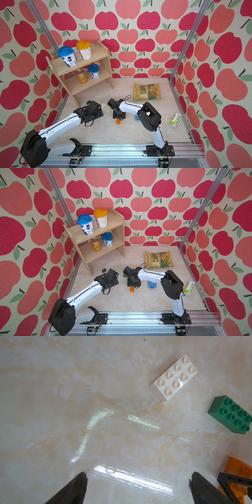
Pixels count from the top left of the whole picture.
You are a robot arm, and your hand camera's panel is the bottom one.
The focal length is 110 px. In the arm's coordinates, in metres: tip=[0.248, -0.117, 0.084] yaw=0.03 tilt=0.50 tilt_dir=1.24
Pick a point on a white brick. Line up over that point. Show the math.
White brick: pixel (174, 377)
Going straight down, the gripper lands at: (131, 450)
Gap right in the picture ~ 0.060 m
Gap up in the picture ~ 0.100 m
Picture right, in the arm's axes = (cos(yaw), sin(yaw)) = (cos(0.03), sin(0.03)) = (1.000, 0.030)
Picture up, in the arm's axes = (-sin(yaw), cos(yaw)) = (-0.030, 1.000)
Move = gap right * picture right + gap up * picture up = 0.060 * (1.000, 0.030) + 0.100 * (-0.030, 1.000) = (0.057, 0.102) m
Goal = tip + move = (0.248, -0.117) + (0.057, 0.102) = (0.305, -0.015) m
Distance to move = sqrt(0.057**2 + 0.102**2) = 0.117 m
Lined up before moving (within 0.02 m)? 0.117 >= 0.02, so no
